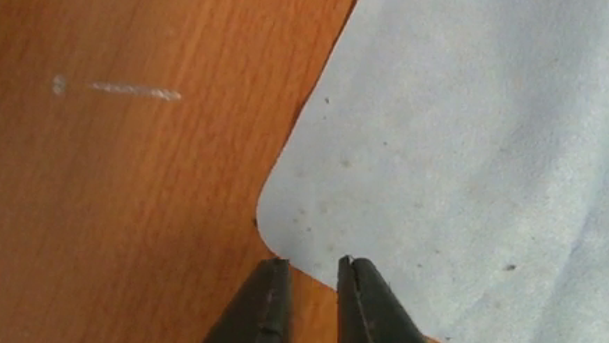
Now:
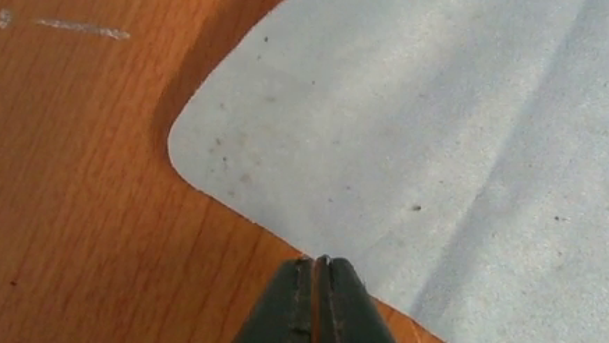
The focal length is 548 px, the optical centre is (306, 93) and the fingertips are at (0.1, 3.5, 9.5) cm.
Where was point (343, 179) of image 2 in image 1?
[431, 242]
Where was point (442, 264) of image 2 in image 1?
[545, 324]
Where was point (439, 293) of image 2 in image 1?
out of view
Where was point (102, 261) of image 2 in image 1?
[165, 323]
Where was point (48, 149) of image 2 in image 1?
[106, 211]
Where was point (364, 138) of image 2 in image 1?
[447, 199]
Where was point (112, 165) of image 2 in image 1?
[170, 225]
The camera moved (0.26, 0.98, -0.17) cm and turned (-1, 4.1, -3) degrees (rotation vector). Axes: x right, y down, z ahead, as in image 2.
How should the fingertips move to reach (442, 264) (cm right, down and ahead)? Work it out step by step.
Same point in image 1: (545, 324)
Lens distortion: small
Without the rotation = (545, 324) rotated by (1, -4.1, 3) degrees = (487, 318)
Shift in y = 318 - 264 = 54 px
Pixels from centre = 318 - 93 = 225 px
Depth = (focal length × move down - pixels from centre × move ahead) / shift = (548 × 0.98 - 225 × (-0.17)) / 54 = (537.04 - (-38.25)) / 54 = 575.29 / 54 = 10.7 cm
Right of the camera = (x - centre x) × depth / focal length = (442 - 306) × 10.7 / 548 = 2.7 cm
Down from the camera = (y - centre y) × depth / focal length = (264 - 93) × 10.7 / 548 = 3.3 cm
From the fingertips = (right, down, depth) - fingertips = (2.7, 3.3, 10.7) - (0.1, 3.5, 9.5) = (2.6, -0.2, 1.2) cm
Between the fingers? maybe
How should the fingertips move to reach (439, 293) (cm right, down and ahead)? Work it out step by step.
Same point in image 1: out of view, so can't triangulate
Depth by eye ≈ 11.1 cm
Right of the camera = (x - centre x) × depth / focal length = (439 - 306) × 11.1 / 548 = 2.7 cm
Down from the camera = (y - centre y) × depth / focal length = (293 - 93) × 11.1 / 548 = 4.1 cm
From the fingertips = (right, down, depth) - fingertips = (2.7, 4.1, 11.1) - (0.1, 3.5, 9.5) = (2.6, 0.6, 1.6) cm
Between the fingers? maybe
